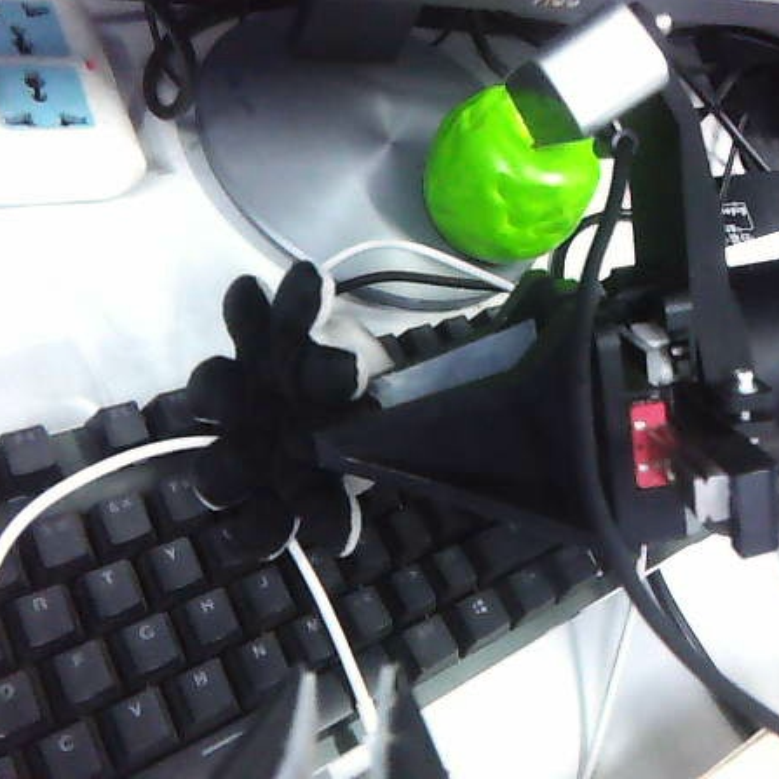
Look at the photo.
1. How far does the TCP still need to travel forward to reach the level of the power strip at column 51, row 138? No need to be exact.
roughly 10 in
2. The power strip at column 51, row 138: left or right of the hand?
left
